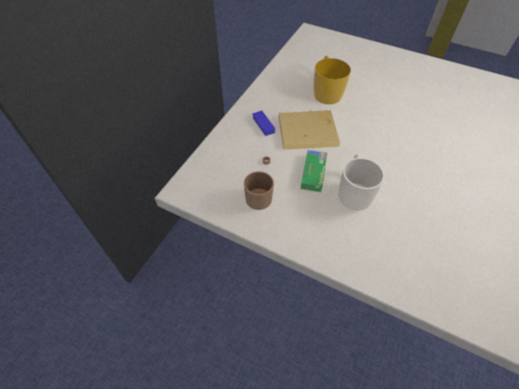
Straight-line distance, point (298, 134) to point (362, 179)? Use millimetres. 173
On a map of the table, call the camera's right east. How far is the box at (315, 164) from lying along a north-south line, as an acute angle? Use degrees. 12
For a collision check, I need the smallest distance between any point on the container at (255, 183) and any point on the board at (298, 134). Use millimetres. 113
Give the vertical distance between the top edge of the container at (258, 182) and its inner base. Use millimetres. 48
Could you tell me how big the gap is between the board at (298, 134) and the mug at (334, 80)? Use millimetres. 32
